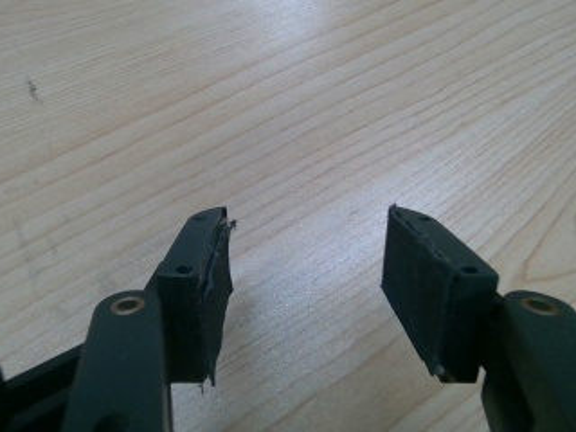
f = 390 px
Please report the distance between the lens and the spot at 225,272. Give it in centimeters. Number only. 9.5
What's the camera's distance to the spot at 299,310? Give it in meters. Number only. 0.123
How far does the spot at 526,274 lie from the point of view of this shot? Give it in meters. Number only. 0.131
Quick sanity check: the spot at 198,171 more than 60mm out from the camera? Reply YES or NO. YES.
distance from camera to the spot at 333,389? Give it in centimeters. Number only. 11.2
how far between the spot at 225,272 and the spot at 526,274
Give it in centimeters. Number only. 10.0
